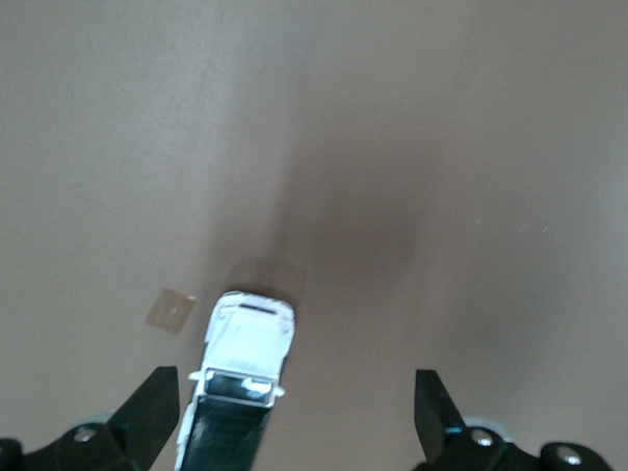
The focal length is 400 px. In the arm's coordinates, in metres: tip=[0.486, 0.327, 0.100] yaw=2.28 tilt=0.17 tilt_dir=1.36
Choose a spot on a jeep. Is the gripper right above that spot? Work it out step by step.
Jeep: pixel (239, 382)
Spot straight below the gripper: (292, 283)
Offset right in the picture ~ -0.033 m
Offset up in the picture ~ -0.042 m
Picture right, in the arm's axes = (cos(yaw), sin(yaw)) = (cos(2.28), sin(2.28)) = (-0.651, 0.759)
Picture up, in the arm's axes = (-sin(yaw), cos(yaw)) = (-0.759, -0.651)
Move = offset right * picture right + offset up * picture up = -0.033 * (-0.651, 0.759) + (-0.042) * (-0.759, -0.651) = (0.053, 0.002) m
Target = tip + move = (0.486, 0.327) + (0.053, 0.002) = (0.539, 0.329) m
Length of the move = sqrt(0.053**2 + 0.002**2) = 0.053 m
Lined up (within 0.02 m)? 0.053 >= 0.02, so no
